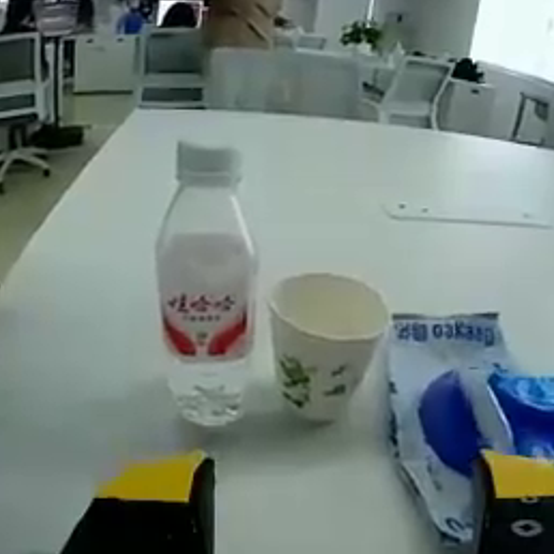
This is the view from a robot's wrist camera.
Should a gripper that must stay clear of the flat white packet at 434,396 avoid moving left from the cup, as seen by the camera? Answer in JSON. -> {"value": "no"}
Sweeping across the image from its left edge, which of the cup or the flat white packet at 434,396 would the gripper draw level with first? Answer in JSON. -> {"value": "the cup"}
